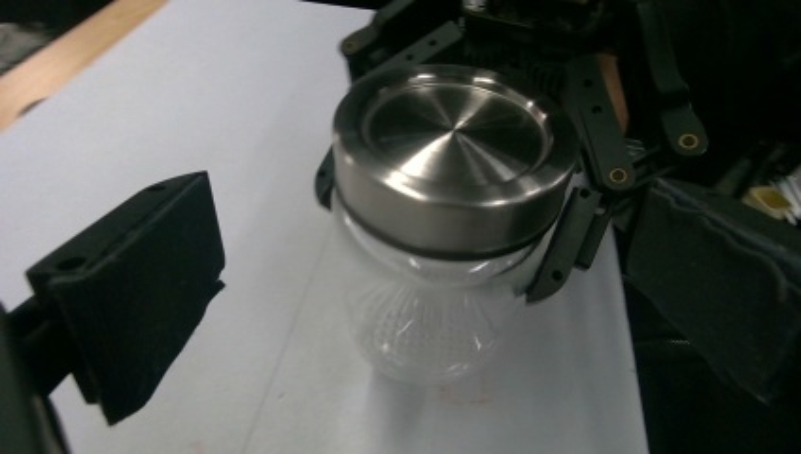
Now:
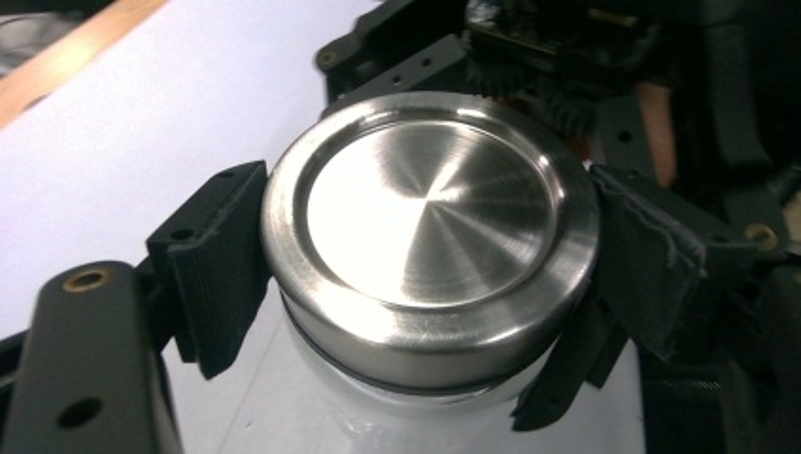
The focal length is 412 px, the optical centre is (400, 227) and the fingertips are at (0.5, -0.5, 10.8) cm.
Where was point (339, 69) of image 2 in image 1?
[359, 54]
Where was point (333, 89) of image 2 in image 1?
[354, 71]
